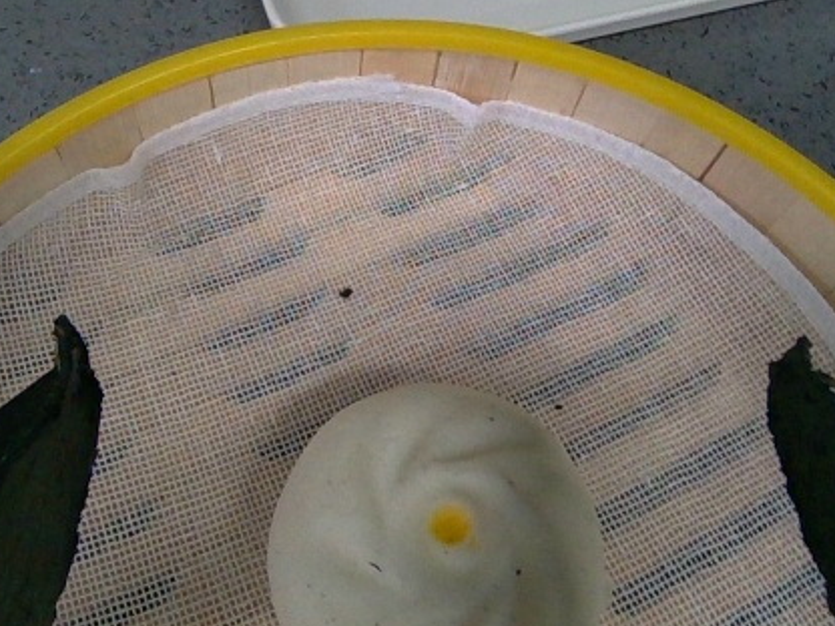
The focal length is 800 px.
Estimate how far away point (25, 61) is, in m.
0.245
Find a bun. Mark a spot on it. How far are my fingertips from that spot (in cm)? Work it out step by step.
Where the fingertips would meet: pixel (424, 384), depth ≈ 10.2 cm
Bun: pixel (438, 562), depth ≈ 12.0 cm
Ahead = object depth − fingertip depth = 12.0 − 10.2 = 1.8 cm
Right of the fingertips ≈ 0.4 cm
Down from the fingertips ≈ 3.1 cm
Distance = √(ahead² + right² + down²) = √(1.8² + 0.4² + 3.1²) = 3.6 cm
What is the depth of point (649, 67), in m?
0.252
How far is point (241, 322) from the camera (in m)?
0.175
